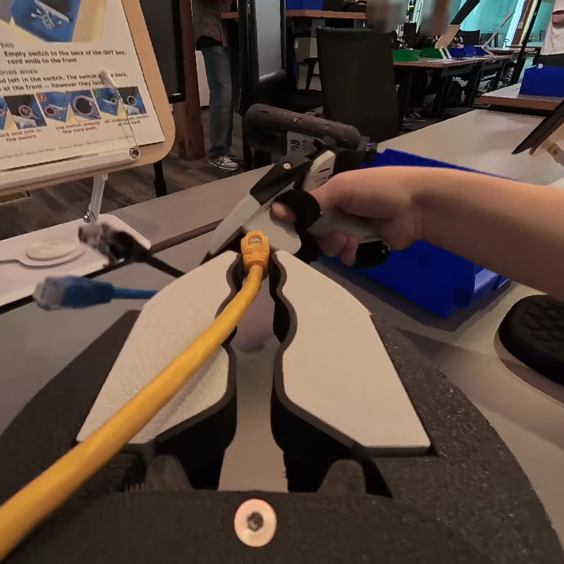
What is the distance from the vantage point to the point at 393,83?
1.441 m

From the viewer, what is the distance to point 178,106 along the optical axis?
2.890 m

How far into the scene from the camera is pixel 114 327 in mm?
87

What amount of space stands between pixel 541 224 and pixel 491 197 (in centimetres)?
3.6

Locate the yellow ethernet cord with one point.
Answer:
(158, 379)

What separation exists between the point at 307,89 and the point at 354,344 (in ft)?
11.276

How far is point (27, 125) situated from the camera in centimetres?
33.0

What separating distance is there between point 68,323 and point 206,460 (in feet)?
1.166

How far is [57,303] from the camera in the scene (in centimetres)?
13.7

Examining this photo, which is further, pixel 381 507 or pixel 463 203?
pixel 463 203

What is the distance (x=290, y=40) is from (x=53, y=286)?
3.091 metres

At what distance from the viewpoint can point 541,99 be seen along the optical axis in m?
1.571

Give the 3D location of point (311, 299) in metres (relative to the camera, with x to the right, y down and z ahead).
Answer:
(0.008, 0.005, 0.102)

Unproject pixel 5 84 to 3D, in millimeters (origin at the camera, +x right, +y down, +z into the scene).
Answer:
(-267, -190, 317)

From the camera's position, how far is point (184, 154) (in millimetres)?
3129

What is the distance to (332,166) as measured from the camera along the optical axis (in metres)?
0.328
